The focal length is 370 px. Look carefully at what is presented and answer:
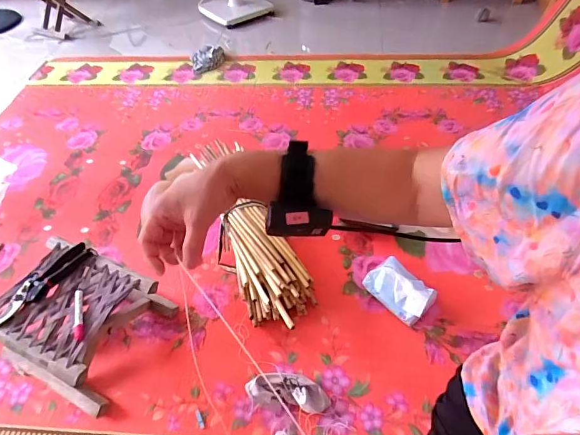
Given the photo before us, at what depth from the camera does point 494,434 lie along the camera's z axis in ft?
1.216

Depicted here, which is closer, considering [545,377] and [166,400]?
[545,377]

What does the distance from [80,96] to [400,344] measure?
153.9 cm

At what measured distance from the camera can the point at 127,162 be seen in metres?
1.251

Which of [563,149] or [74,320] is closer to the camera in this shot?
[563,149]

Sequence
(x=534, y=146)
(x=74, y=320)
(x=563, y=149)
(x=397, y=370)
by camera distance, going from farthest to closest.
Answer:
(x=397, y=370), (x=74, y=320), (x=534, y=146), (x=563, y=149)

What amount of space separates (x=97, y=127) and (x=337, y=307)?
111.8 centimetres

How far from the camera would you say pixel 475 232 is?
0.325 meters

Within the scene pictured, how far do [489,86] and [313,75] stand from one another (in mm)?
684

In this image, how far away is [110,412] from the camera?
739 millimetres

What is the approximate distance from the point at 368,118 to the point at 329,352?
885 millimetres

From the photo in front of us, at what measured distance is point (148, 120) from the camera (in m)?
1.401

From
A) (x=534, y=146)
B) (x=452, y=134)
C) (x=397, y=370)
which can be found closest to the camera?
(x=534, y=146)

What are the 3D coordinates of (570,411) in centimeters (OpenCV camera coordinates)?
(18.0, 12.5, 24.4)

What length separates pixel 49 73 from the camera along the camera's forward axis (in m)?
1.679

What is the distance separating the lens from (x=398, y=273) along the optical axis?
855 mm

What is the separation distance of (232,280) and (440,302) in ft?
1.602

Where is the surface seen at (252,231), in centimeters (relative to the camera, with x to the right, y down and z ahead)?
(-8.8, 3.2, 86.8)

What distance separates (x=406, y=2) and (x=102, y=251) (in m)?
1.960

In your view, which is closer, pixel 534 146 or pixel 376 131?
pixel 534 146

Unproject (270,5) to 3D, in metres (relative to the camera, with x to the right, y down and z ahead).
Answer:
(-0.105, -1.169, 2.038)

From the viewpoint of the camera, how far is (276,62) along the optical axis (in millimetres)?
1593

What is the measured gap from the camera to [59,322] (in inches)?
27.42
